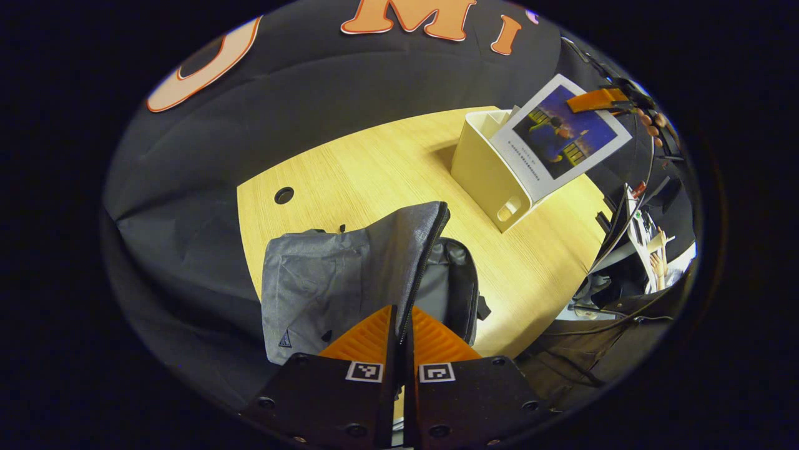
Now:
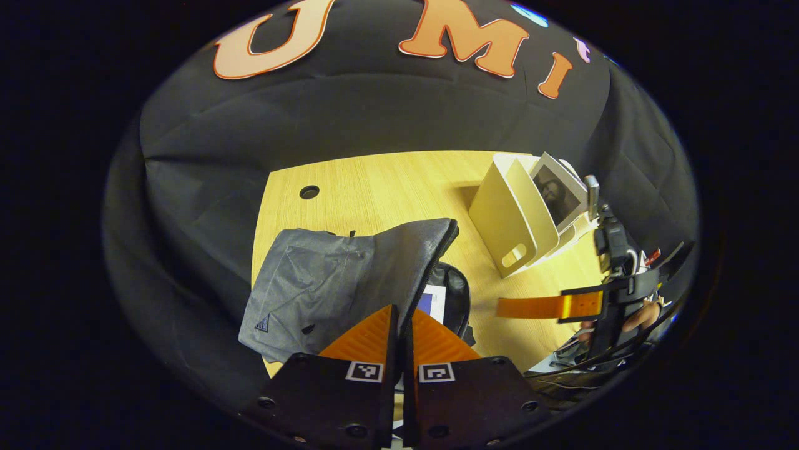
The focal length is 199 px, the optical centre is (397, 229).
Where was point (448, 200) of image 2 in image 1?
[427, 166]
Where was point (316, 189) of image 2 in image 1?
[289, 190]
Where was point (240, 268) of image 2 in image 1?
[243, 290]
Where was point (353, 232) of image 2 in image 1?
[343, 227]
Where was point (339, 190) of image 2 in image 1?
[314, 184]
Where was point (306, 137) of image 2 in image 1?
[263, 139]
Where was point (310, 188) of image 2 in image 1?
[283, 191]
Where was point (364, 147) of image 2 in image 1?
[325, 133]
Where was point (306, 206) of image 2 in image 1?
[285, 210]
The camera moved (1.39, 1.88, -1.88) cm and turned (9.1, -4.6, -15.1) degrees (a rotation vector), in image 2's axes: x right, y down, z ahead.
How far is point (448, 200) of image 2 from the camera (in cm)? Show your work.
Match in image 1: (427, 166)
Lens distortion: too large to triangulate
Depth ~ 53.6 cm
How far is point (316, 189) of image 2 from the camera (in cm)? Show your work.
Match in image 1: (289, 190)
Lens distortion: too large to triangulate
Depth ~ 51.3 cm
